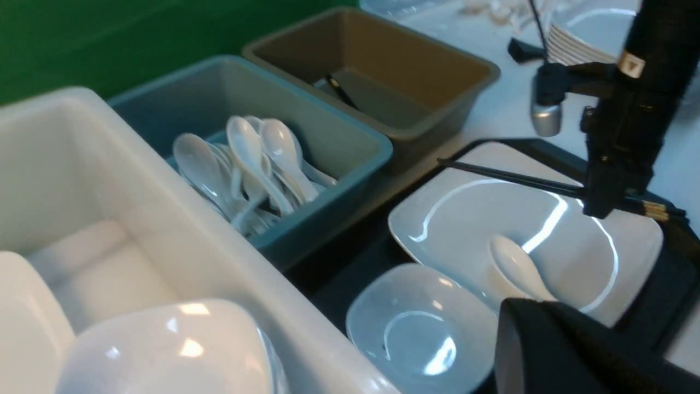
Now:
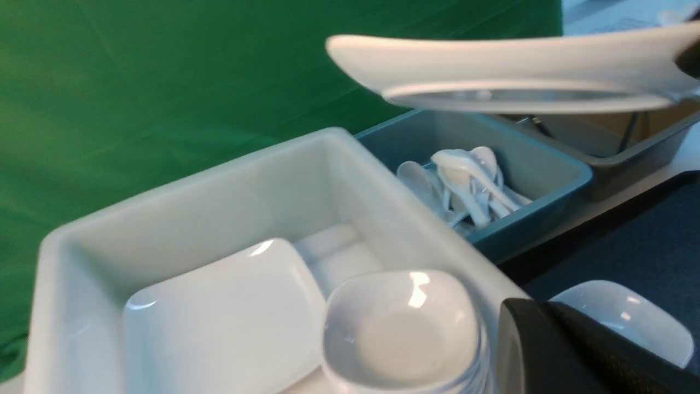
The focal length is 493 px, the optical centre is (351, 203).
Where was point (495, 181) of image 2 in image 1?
[293, 159]
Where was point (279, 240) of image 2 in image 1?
[7, 255]
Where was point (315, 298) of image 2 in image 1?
[61, 337]
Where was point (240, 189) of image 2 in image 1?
out of view
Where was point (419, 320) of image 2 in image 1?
[198, 373]
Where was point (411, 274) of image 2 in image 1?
[185, 309]
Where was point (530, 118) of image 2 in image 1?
[328, 80]
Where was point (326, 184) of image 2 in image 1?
[74, 171]
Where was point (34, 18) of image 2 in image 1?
out of view
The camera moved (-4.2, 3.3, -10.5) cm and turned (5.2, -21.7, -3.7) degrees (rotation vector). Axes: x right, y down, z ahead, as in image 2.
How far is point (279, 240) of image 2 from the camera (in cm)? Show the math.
In image 1: (7, 255)
Lens distortion: small
Corrected for the turn = (7, 255) rotated by (-5.2, 21.7, 3.7) degrees = (230, 276)
Disparity in x = 230 - 279 = -49 px
Pixels from centre = 230 - 351 = -121 px
Depth = (focal length * move right - pixels from centre * move ahead) / disparity = (493 * (-4.2) - (-121) * (-10.5)) / (-49) = (-2070.6 - 1270.5) / (-49) = -3341.1 / (-49) = 68.2 cm
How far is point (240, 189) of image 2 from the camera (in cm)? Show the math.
In image 1: out of view, so can't triangulate
Depth ~ 65.8 cm
